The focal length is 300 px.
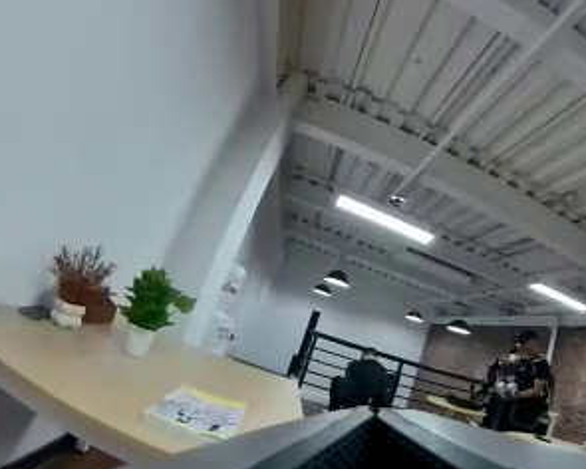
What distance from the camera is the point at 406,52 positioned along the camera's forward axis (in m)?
1.900

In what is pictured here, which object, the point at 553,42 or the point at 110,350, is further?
the point at 553,42

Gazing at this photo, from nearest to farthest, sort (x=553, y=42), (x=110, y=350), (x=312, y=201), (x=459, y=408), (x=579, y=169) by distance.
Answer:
(x=110, y=350), (x=553, y=42), (x=579, y=169), (x=459, y=408), (x=312, y=201)

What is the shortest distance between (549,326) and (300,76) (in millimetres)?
5106

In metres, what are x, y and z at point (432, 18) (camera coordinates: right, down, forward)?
(0.808, -1.412, 1.571)

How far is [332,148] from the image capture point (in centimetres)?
343.7

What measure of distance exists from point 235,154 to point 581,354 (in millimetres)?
5410

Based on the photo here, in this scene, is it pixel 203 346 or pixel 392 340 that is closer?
pixel 203 346

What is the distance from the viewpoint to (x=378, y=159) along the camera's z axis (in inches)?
104.41

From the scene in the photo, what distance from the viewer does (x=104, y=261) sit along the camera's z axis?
1.318m

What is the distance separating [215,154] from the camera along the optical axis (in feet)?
6.884

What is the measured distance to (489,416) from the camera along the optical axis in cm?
202.5

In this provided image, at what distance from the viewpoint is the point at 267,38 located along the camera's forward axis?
6.099 ft

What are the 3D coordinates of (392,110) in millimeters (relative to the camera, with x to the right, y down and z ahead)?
(835, -1118, 2466)

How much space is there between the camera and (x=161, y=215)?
1.718 meters

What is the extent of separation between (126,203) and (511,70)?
2.017 m

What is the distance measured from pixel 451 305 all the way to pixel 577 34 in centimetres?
430.1

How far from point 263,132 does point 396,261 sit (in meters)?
3.073

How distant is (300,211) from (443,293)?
2.630 meters

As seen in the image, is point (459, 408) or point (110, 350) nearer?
point (110, 350)

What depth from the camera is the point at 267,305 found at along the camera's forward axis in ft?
16.236

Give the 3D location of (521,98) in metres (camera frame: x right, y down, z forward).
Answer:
(1.577, -1.038, 1.673)

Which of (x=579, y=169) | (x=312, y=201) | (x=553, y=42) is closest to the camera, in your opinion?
(x=553, y=42)
